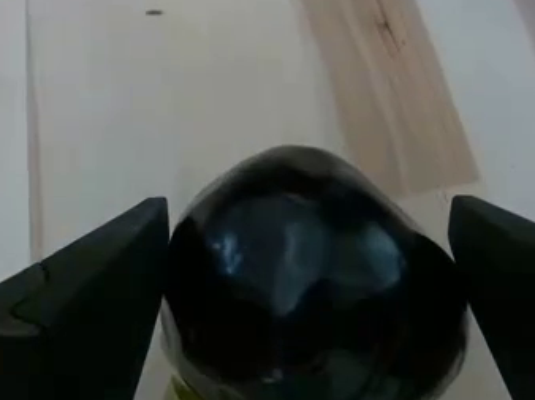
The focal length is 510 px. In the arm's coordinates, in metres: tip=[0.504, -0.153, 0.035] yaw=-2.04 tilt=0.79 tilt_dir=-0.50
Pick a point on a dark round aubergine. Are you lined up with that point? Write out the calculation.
Dark round aubergine: pixel (304, 279)
Where the gripper would land if lowered straight down: (308, 222)
Error right in the image ~ -0.003 m
Error up in the image ~ -0.015 m
Image right, in the arm's axes = (cos(yaw), sin(yaw)) = (cos(-2.04), sin(-2.04)) = (-0.452, -0.892)
Image up, in the arm's axes = (-sin(yaw), cos(yaw)) = (0.892, -0.452)
Move = error right * image right + error up * image up = -0.003 * (-0.452, -0.892) + (-0.015) * (0.892, -0.452) = (-0.012, 0.009) m
New position = tip + move = (0.504, -0.153) + (-0.012, 0.009) = (0.492, -0.144) m
Distance to move = sqrt((-0.012)**2 + 0.009**2) = 0.015 m
Lined up (within 0.02 m)? 0.015 < 0.02, so yes
